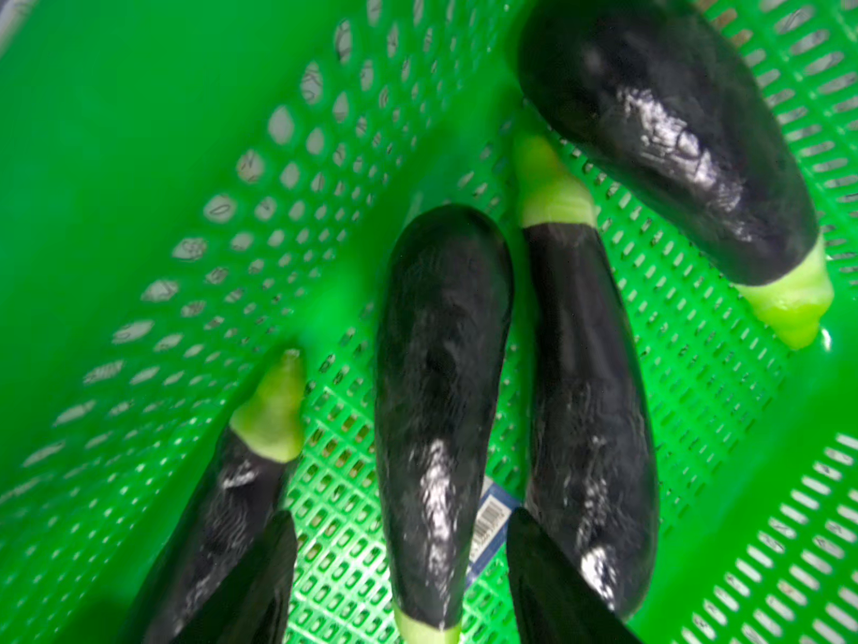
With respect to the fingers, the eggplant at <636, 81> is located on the right.
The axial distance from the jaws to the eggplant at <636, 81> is 49 mm.
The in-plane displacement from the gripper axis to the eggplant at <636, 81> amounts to 63 mm right and 97 mm up.
